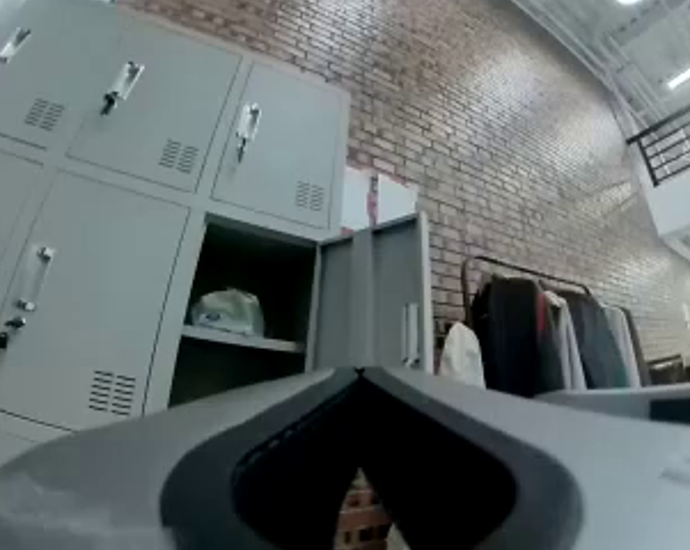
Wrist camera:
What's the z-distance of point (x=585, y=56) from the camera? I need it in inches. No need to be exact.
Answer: 144
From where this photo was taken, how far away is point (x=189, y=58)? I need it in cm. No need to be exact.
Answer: 65
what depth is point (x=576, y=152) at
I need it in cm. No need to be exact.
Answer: 250
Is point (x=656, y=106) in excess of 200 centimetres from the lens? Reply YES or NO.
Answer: YES.
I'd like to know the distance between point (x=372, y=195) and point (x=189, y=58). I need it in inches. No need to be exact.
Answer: 33
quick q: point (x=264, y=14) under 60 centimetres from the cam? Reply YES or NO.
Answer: NO.
